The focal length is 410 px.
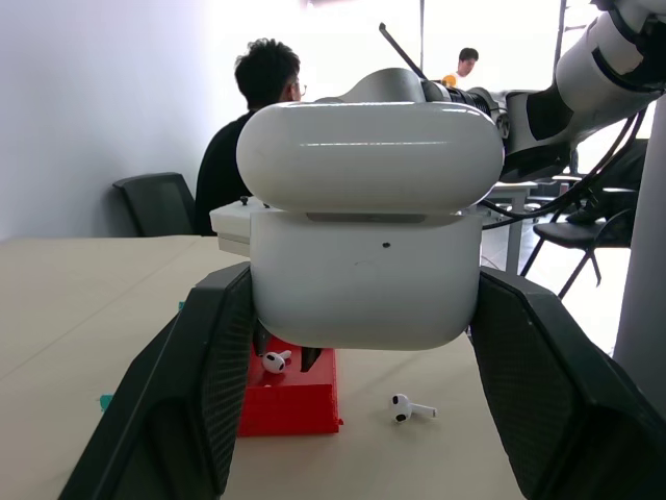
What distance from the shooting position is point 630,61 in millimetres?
263

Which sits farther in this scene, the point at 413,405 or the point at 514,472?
the point at 413,405

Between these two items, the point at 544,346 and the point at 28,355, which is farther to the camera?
the point at 28,355

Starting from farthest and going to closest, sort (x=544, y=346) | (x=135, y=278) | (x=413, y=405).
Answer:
(x=135, y=278) > (x=413, y=405) > (x=544, y=346)

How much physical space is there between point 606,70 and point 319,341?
29.9 centimetres

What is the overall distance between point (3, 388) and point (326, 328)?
1.255 feet

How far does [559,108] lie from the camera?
319 millimetres

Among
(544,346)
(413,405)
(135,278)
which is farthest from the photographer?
(135,278)

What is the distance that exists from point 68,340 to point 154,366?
0.434 metres

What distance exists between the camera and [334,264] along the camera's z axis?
85 millimetres

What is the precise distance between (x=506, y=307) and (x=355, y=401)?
0.791 ft

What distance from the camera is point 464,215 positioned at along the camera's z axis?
0.278ft

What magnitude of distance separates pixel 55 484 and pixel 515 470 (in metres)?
0.274

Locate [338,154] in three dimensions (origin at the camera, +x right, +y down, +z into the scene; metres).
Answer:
(0.001, -0.018, 0.076)

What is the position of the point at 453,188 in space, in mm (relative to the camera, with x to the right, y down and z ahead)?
(22, -12, 77)

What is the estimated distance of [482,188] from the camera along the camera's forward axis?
79mm

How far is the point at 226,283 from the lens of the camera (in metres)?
0.081

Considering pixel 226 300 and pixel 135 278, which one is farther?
pixel 135 278

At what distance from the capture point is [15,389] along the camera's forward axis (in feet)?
1.096

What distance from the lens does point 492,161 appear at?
77 millimetres

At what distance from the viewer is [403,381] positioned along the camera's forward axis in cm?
32.3

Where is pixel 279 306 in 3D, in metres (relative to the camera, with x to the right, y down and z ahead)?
(-0.012, 0.011, 0.087)

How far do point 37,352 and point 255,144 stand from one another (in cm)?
43.1
